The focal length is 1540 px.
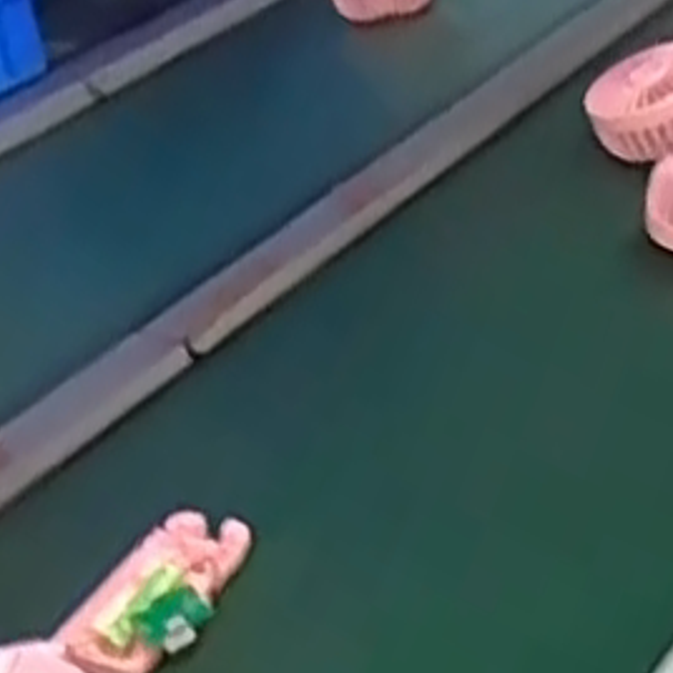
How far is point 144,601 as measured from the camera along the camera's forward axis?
0.657 meters

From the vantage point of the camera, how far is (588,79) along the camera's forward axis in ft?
3.138

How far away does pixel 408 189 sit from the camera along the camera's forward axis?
0.929m

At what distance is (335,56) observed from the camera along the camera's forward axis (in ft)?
4.344

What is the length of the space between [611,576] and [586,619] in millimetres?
24

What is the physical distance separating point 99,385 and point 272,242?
0.439 feet

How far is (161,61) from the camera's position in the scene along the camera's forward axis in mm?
1293

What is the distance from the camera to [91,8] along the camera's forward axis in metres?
1.425

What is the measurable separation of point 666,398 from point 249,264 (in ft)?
0.910

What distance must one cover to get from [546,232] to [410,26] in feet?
1.523

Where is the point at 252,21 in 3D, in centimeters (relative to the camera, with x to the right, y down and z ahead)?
(-7.1, -27.2, 136.3)

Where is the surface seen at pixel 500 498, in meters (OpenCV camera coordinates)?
(0.082, 0.081, 0.769)

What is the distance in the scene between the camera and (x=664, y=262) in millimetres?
834

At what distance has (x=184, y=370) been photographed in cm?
86.2

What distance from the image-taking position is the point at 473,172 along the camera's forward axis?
3.117ft

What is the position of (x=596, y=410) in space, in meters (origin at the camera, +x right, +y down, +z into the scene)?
(0.132, 0.038, 0.776)
